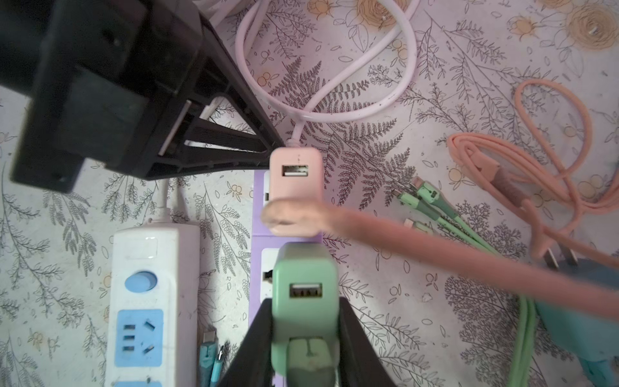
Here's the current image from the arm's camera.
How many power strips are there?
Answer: There are two power strips.
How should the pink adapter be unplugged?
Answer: Grip its sides and pull straight out.
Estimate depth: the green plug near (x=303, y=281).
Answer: 7.4 centimeters
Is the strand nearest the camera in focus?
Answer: No, it's blurry.
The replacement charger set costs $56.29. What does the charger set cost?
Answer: The charger set costs $56.29.
